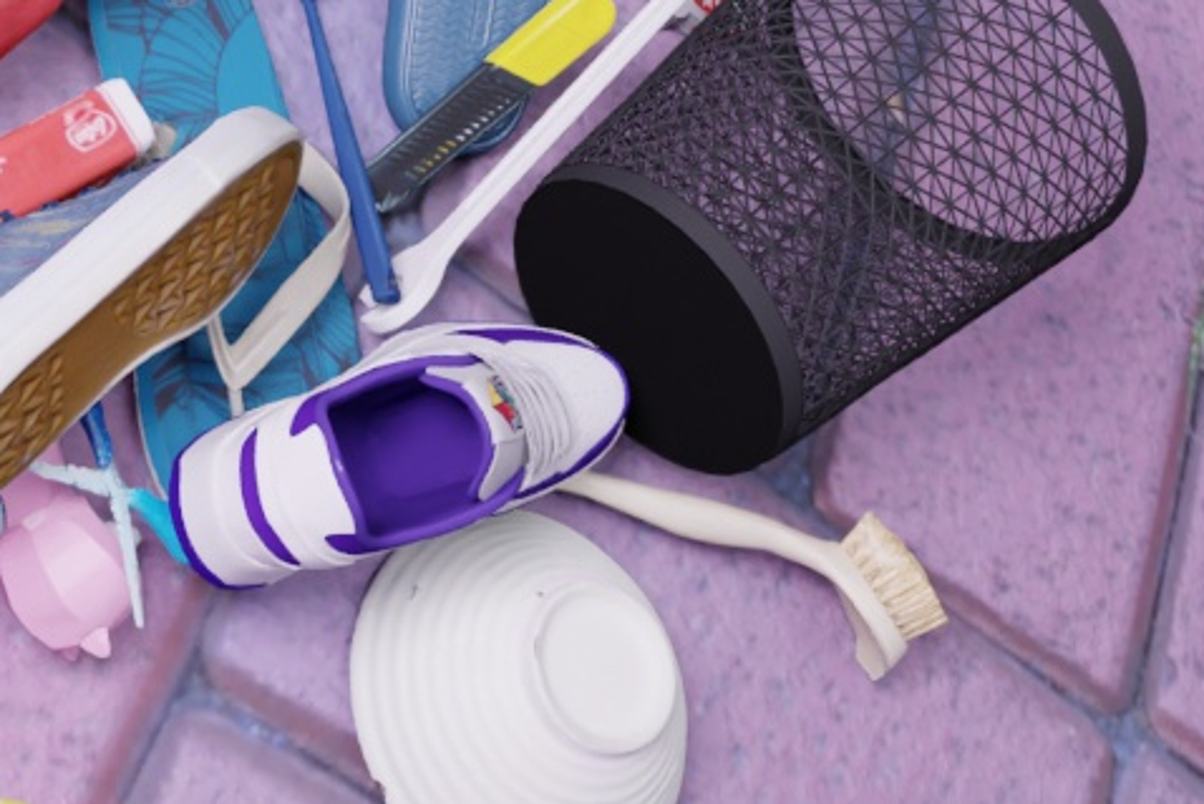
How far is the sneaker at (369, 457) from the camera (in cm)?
97.6
